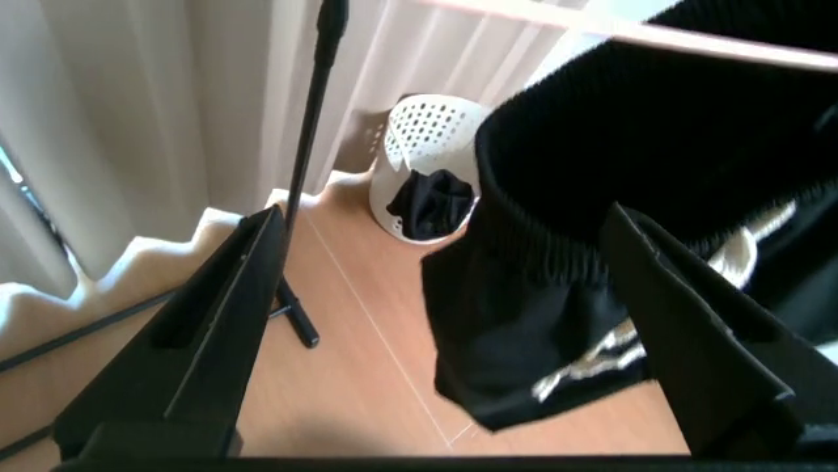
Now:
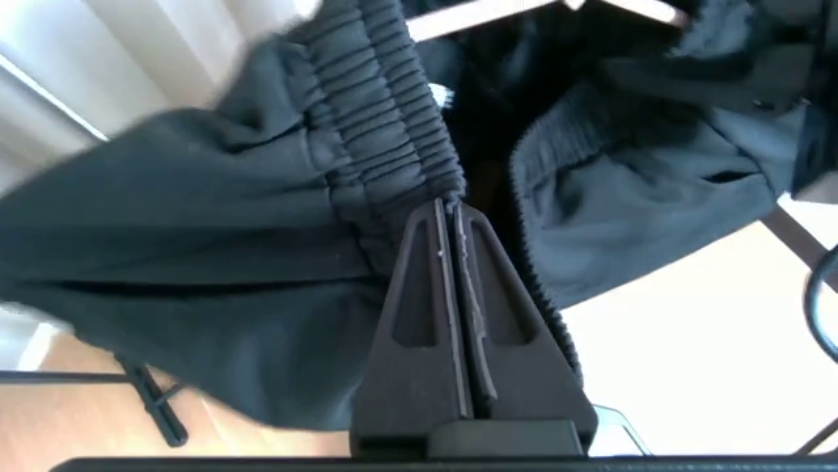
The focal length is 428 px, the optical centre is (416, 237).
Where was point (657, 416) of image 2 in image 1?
out of view
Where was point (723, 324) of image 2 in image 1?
[612, 439]
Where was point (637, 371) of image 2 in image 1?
out of view
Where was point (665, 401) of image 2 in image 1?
out of view
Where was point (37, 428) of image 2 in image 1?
out of view
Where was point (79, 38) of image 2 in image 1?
out of view
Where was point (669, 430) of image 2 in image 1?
out of view
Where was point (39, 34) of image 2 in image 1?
out of view
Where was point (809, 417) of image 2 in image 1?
out of view
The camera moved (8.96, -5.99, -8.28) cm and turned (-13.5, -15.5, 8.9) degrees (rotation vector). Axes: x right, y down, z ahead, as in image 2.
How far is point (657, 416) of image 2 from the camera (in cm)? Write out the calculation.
In image 1: out of view, so can't triangulate
Depth by eye ≈ 115.7 cm
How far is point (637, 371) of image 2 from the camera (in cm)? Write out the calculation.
In image 1: out of view, so can't triangulate
Depth by eye ≈ 119.5 cm
